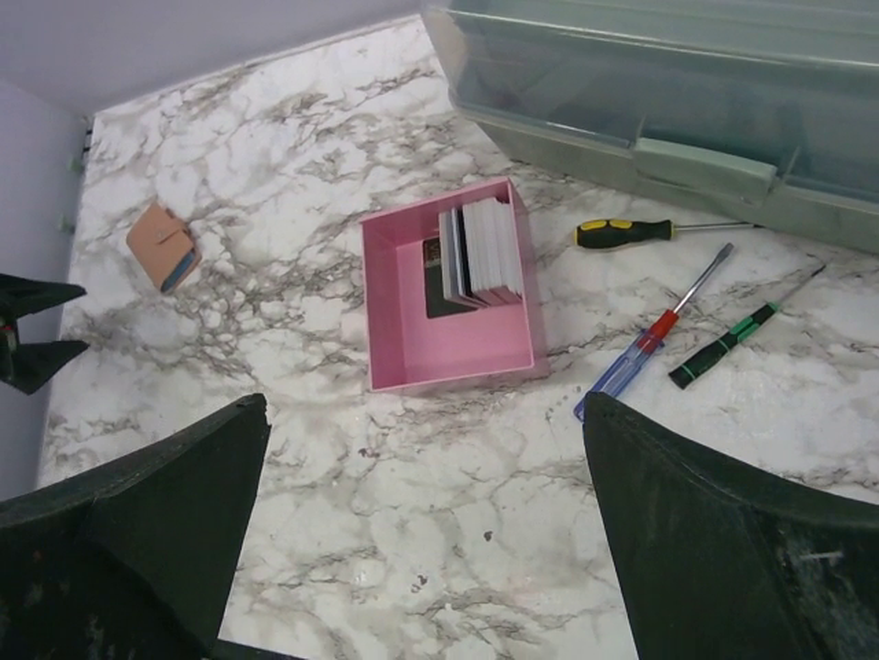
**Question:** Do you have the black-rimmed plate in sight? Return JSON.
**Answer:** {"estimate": false}

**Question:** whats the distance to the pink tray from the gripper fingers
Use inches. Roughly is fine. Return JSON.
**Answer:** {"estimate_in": 15}

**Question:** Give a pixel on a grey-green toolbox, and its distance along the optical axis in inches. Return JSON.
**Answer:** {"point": [661, 96], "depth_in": 13}

